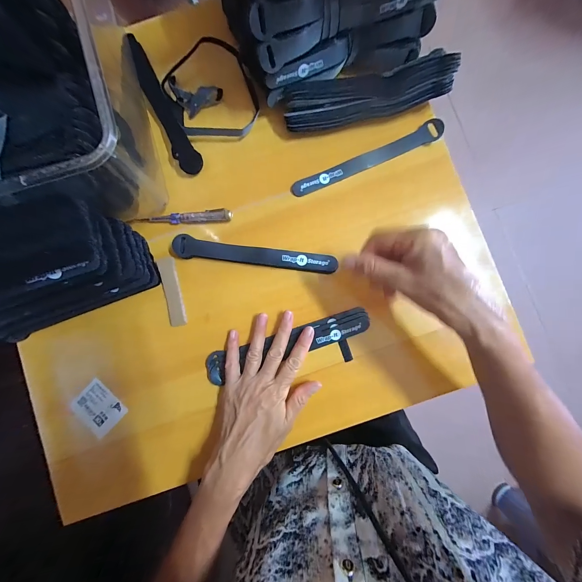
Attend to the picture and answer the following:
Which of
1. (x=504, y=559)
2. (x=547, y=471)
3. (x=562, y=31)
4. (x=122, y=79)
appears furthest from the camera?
(x=562, y=31)

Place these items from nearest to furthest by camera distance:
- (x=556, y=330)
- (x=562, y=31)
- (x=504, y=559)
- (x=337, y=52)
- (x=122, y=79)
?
(x=504, y=559) → (x=337, y=52) → (x=122, y=79) → (x=562, y=31) → (x=556, y=330)

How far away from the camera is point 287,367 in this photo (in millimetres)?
295

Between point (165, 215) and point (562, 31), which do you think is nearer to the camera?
point (165, 215)

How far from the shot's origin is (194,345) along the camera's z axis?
320 mm

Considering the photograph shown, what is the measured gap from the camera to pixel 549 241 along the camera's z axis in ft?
3.841

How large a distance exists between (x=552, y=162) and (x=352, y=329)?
142.9 cm

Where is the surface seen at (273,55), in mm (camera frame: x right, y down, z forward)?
(-18, -249, 272)

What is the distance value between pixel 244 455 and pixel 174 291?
0.203 m

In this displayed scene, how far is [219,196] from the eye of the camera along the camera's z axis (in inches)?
13.48

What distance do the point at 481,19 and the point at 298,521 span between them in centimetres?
150.0

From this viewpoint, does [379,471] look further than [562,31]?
No

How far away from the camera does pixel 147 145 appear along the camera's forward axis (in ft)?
1.094

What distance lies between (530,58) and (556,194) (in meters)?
0.543

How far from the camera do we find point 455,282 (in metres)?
0.204

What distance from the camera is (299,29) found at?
0.265 m

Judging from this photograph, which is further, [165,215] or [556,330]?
[556,330]

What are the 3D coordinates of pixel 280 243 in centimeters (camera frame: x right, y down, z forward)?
(-1.3, -6.1, 33.0)

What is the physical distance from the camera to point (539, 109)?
104.8cm

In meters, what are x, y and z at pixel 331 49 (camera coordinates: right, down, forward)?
(0.044, -0.267, 0.285)

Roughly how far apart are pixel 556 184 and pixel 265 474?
1.573 m

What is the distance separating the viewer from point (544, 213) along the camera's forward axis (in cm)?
116.3

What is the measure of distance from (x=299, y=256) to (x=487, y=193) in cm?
141.1
